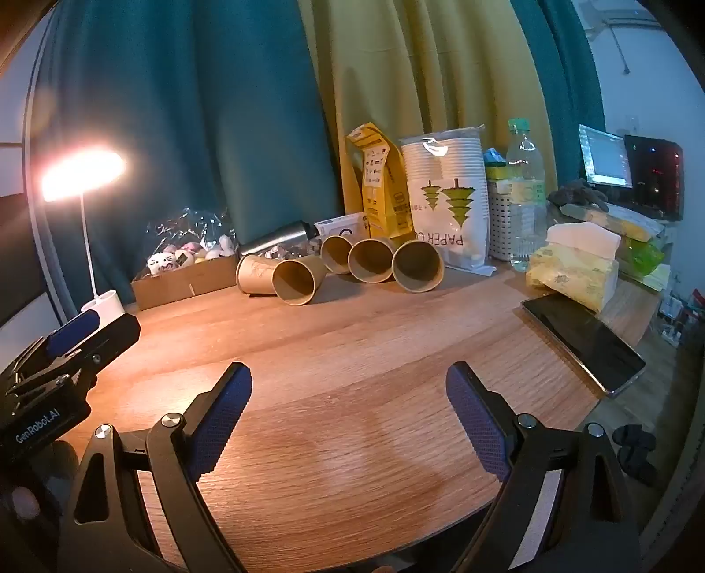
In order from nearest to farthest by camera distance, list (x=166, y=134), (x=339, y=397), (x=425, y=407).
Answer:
(x=425, y=407) → (x=339, y=397) → (x=166, y=134)

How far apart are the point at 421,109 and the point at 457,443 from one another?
0.695m

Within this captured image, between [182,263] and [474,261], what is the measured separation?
21.38 inches

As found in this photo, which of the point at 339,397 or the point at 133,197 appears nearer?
the point at 339,397

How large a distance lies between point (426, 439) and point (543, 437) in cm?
12.5

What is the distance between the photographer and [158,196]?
480 mm

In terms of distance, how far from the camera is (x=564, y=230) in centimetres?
26.5

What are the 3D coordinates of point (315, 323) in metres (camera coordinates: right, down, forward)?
(-0.041, 0.043, 0.340)

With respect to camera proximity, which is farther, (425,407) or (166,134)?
(166,134)

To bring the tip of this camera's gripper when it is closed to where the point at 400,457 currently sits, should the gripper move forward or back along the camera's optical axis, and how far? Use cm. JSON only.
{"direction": "forward", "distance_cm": 2.6}

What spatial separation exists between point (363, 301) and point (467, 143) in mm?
282

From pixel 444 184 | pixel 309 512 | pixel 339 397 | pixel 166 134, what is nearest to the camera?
pixel 309 512

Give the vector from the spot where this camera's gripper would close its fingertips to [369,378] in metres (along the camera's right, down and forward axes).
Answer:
(0.018, 0.044, 0.106)

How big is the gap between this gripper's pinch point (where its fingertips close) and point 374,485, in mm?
89

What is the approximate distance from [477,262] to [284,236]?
370mm

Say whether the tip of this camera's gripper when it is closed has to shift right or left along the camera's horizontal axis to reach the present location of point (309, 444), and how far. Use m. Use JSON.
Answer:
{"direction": "left", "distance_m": 0.030}

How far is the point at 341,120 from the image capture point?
1.603 feet

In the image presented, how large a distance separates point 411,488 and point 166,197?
2.175ft

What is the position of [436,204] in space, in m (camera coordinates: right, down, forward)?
(0.139, -0.133, 0.397)

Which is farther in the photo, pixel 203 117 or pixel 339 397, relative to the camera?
pixel 203 117

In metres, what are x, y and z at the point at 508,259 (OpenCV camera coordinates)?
(0.268, -0.049, 0.395)

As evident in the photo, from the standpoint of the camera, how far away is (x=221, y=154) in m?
0.482

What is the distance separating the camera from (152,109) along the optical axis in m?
0.389

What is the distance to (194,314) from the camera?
416mm

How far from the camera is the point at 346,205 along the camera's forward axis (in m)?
0.606

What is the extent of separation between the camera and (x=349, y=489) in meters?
0.139

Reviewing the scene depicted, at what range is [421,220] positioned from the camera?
434 mm
